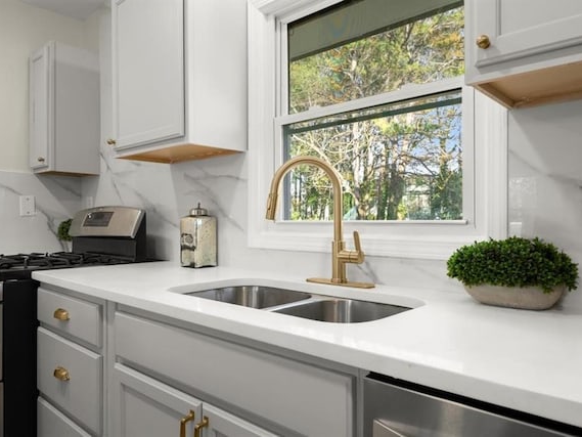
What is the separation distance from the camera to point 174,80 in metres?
1.77

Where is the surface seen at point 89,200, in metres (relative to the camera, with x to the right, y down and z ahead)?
(-1.36, -0.12, 2.97)

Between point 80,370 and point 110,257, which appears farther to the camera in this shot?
point 110,257

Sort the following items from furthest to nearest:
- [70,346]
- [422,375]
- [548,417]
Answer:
[70,346] > [422,375] > [548,417]

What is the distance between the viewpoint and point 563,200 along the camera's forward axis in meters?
1.07

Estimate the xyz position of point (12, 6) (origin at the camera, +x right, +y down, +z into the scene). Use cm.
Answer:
(-172, -131, 273)

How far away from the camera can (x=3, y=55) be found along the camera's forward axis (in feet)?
8.85

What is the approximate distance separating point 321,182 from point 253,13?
800 mm

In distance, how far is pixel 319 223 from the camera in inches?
67.7

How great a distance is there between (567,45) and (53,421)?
78.2 inches

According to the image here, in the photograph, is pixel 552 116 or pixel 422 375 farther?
pixel 552 116

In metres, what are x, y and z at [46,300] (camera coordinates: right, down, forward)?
(-0.95, 0.32, 1.70)

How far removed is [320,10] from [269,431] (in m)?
1.58

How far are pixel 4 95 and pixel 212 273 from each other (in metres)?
1.99

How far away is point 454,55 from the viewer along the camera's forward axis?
1410mm

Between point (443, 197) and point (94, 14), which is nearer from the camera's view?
point (443, 197)

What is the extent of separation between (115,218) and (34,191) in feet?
3.05

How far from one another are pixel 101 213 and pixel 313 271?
1.33 metres

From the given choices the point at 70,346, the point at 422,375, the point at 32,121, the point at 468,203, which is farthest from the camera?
the point at 32,121

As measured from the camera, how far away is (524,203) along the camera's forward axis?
1.14 meters

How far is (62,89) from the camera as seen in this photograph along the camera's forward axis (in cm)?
266

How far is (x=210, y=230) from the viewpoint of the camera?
6.48 ft

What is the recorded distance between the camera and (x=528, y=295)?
997 millimetres
